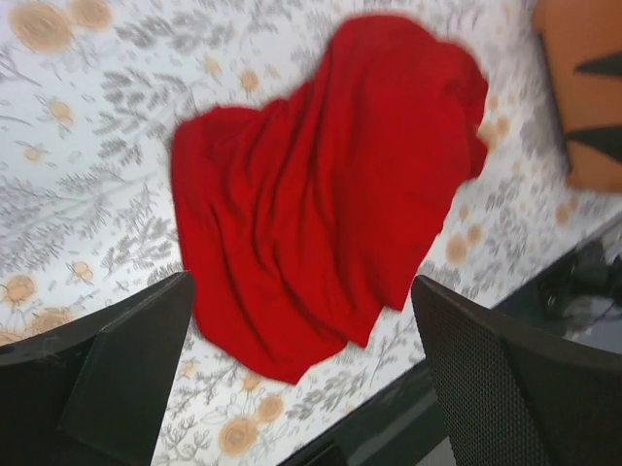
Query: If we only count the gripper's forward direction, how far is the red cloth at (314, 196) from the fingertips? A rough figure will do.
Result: It's 21 centimeters.
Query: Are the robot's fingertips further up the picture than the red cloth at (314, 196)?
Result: No.
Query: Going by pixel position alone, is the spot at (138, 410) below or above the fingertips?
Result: The spot at (138, 410) appears below the fingertips in the shot.
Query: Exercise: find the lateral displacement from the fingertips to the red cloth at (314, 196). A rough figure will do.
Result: About 1 centimeter right, I think.
